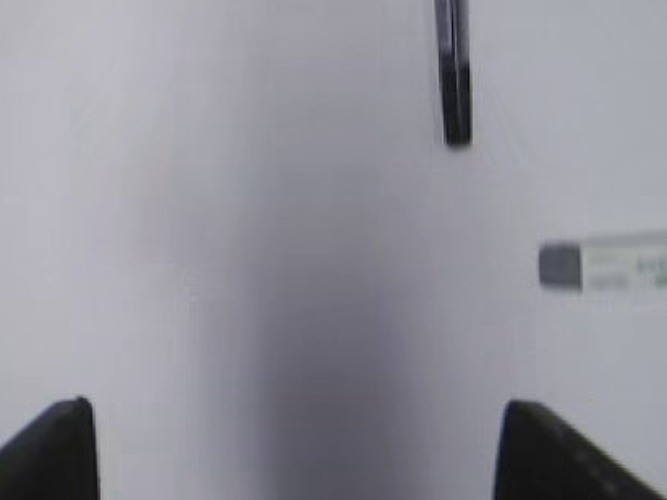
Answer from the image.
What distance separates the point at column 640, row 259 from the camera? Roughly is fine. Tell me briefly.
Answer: It's 266 mm away.
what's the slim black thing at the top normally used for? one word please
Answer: writing
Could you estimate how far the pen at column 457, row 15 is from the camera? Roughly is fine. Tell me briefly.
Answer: Close to 247 mm.
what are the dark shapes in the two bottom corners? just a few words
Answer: the gripper's fingers
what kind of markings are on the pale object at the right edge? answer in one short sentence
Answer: it has blurry green markings on a whitish body.
